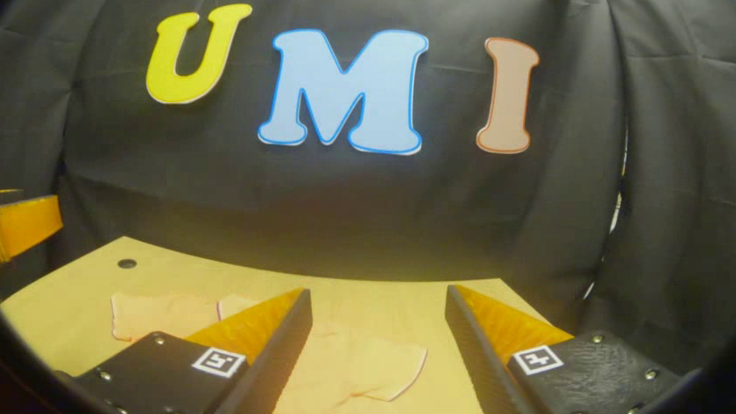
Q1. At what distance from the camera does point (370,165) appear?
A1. 59.0 centimeters.

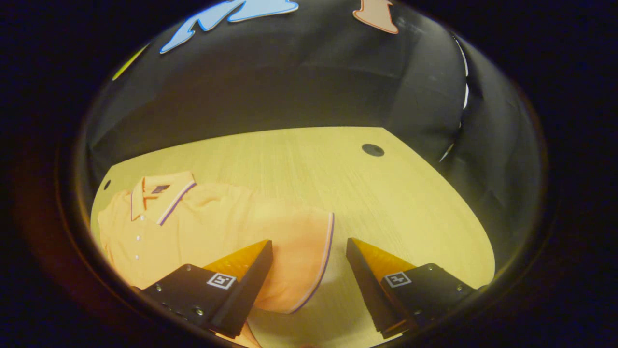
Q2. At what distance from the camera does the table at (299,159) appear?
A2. 26.6 centimeters.

